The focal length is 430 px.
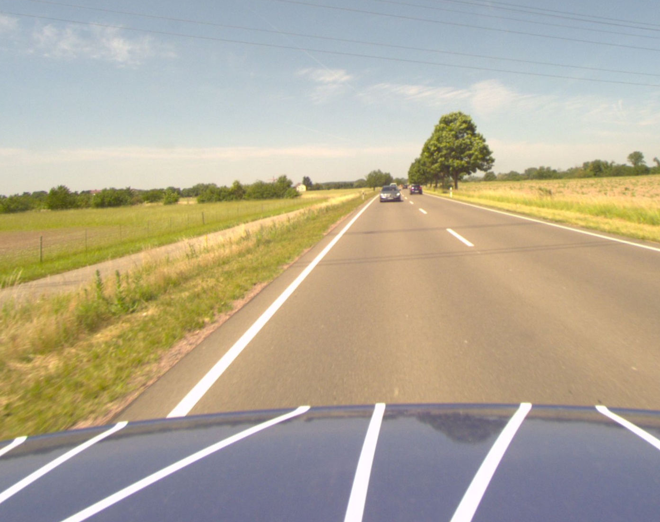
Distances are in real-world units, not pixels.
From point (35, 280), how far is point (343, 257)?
1064 centimetres

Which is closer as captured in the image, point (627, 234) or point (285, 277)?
point (285, 277)

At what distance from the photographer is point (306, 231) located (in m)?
16.7

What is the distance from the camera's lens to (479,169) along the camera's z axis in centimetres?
5575

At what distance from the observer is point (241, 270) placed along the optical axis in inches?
378

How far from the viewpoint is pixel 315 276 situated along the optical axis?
8266 mm

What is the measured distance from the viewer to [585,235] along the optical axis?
11704 millimetres

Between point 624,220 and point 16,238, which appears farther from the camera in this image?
point 16,238

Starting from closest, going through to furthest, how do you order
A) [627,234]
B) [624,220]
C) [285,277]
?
[285,277]
[627,234]
[624,220]

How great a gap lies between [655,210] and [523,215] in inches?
214

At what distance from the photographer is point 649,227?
11982mm

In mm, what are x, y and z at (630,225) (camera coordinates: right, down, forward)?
(9787, -1052, 12908)

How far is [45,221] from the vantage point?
4804 centimetres

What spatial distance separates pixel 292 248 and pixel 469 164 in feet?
176

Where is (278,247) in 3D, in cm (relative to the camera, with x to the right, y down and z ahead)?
(-143, -44, 1304)

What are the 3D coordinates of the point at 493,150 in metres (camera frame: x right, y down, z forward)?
(22.91, -15.00, 55.85)

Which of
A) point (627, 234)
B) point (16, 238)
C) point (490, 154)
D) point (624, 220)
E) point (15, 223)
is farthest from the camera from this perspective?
point (490, 154)

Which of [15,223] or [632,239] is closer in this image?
[632,239]

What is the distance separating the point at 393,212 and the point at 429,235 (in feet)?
37.3

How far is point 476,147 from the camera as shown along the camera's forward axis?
175ft

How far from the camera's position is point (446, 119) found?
55171mm

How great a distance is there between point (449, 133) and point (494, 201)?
27293 millimetres

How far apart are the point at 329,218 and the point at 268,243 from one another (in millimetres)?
8495
